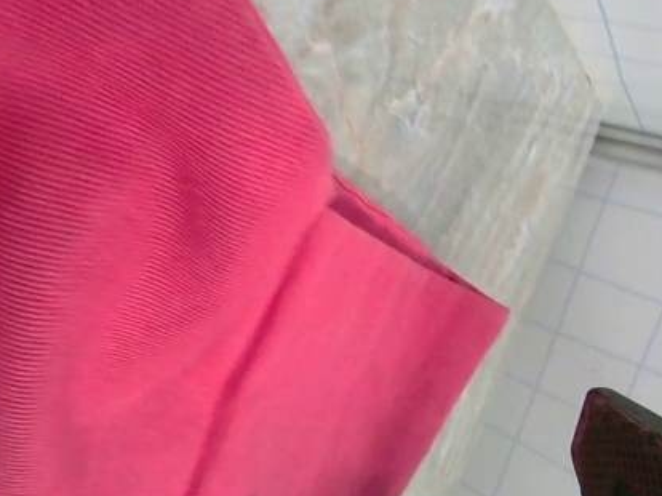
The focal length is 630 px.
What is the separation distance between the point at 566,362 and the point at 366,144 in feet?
1.758

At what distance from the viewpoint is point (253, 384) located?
0.262 m

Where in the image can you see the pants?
[45,223]

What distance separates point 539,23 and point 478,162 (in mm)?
110

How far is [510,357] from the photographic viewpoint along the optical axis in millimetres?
778

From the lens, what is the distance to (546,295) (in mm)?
772

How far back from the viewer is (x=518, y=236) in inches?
22.94

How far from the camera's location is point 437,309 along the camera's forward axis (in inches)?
15.31

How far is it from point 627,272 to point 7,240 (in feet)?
2.393

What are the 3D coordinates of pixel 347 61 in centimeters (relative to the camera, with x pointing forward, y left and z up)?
(27.6, -0.7, 8.3)

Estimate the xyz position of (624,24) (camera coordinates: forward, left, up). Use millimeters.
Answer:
(450, -204, 157)

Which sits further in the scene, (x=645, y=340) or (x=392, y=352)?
(x=645, y=340)

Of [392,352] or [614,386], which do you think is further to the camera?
[614,386]

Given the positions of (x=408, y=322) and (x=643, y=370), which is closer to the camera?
(x=408, y=322)

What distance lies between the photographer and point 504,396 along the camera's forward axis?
0.777 meters

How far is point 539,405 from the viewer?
2.488ft

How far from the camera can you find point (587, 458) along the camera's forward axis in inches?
3.85

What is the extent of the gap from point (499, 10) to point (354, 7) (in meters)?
0.159
